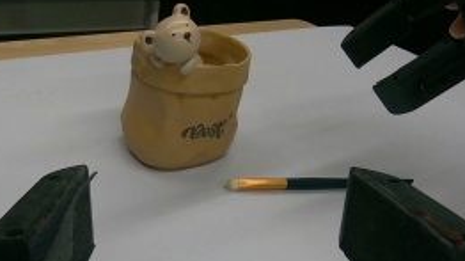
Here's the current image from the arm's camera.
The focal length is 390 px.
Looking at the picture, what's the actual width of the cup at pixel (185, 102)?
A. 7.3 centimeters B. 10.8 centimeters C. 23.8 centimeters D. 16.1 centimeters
A
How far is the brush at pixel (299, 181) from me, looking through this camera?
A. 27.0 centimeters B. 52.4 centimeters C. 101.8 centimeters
A
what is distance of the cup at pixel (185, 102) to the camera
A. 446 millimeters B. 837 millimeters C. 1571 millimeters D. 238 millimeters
D
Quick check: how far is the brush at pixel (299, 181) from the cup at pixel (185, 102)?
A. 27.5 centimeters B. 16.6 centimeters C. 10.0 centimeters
C
